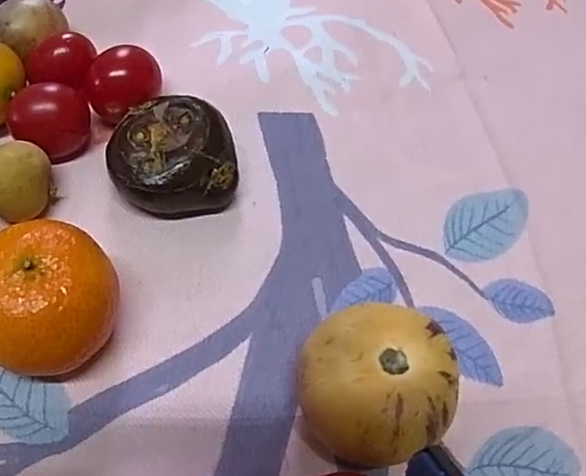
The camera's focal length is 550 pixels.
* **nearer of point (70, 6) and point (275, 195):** Point (275, 195)
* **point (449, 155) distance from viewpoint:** 22.3 centimeters
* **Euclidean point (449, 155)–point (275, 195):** 7.8 centimeters
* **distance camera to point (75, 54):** 20.1 centimeters
